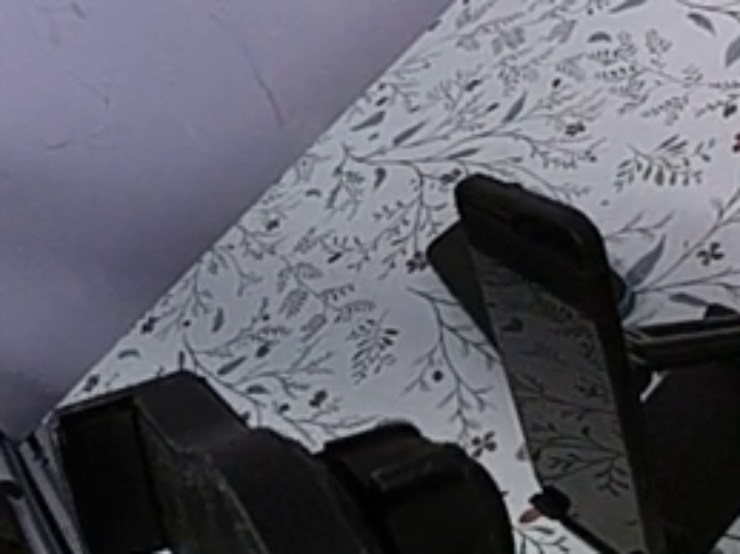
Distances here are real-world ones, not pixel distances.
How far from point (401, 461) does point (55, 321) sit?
2.429 feet

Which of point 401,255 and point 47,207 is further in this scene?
point 47,207

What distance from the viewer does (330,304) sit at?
61.2 cm

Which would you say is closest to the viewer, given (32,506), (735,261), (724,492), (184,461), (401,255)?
(184,461)

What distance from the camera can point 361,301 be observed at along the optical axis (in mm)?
594

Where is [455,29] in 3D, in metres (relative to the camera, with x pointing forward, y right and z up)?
(0.790, 0.072, 0.205)

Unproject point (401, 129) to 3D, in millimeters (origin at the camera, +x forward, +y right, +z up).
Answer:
(721, 23, 110)

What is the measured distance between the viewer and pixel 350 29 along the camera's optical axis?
87.2 centimetres

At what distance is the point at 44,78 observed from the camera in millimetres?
742

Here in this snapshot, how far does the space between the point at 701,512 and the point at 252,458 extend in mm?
291

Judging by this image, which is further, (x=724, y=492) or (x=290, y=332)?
(x=290, y=332)

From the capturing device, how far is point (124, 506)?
128 mm

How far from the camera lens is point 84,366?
0.82m

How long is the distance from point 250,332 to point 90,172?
0.777 feet

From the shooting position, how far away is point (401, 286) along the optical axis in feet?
1.91

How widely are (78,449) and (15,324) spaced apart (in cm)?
70.3

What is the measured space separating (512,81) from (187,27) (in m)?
0.29

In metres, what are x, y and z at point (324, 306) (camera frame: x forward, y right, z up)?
(0.615, -0.029, -0.019)

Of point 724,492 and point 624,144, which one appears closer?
point 724,492

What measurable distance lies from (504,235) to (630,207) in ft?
0.74

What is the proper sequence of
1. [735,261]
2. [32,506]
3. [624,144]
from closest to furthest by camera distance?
1. [735,261]
2. [624,144]
3. [32,506]

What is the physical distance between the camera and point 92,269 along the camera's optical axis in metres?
0.80

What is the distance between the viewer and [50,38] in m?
0.73
